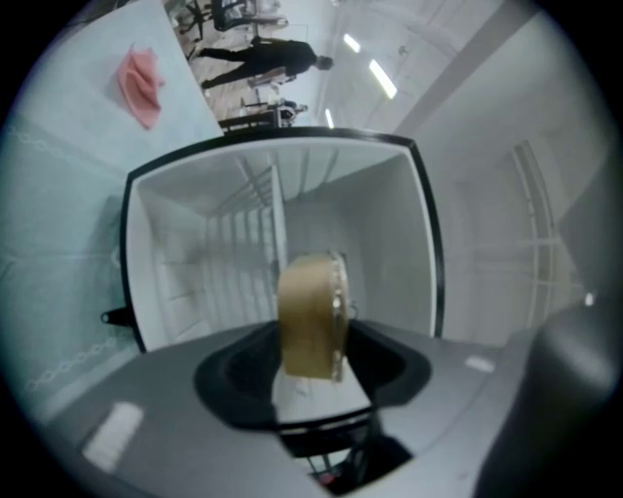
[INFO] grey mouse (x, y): can't see any grey mouse
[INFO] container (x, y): [310, 316]
